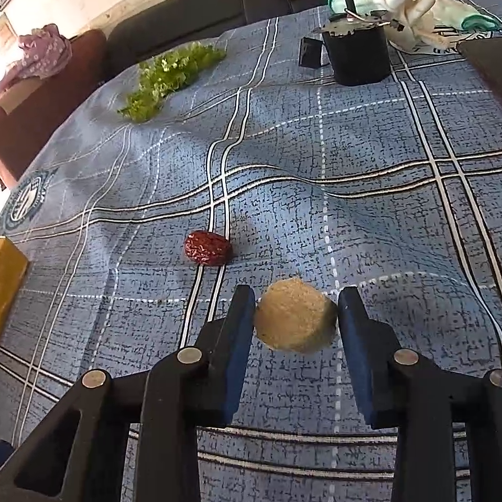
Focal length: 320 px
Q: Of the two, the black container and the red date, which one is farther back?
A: The black container is further.
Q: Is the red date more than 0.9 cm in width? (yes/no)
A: Yes.
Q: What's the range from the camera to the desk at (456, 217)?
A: Approximately 15.3 cm.
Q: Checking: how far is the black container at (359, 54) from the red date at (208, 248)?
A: Around 20.2 cm.
